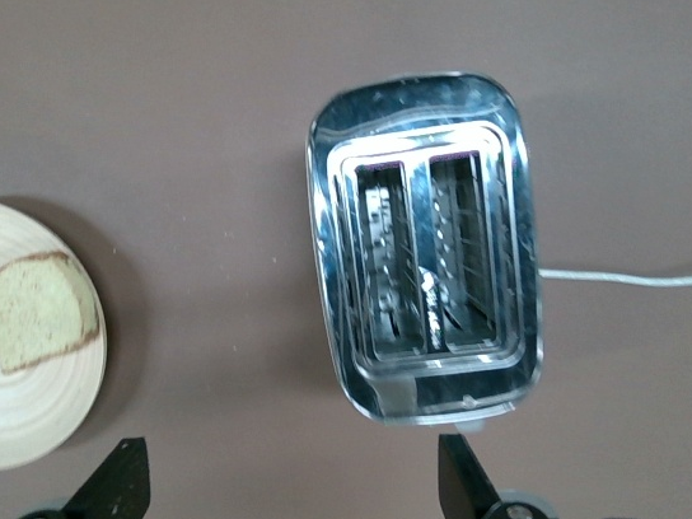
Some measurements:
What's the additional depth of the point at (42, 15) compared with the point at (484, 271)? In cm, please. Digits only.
13.4
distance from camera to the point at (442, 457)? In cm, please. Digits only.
14.9
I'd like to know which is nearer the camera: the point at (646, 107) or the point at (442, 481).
point at (442, 481)
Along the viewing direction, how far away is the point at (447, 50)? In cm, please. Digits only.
50.9
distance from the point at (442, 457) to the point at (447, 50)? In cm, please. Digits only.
45.8
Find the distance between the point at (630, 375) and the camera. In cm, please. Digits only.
53.2
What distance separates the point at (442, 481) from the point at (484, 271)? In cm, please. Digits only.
25.5
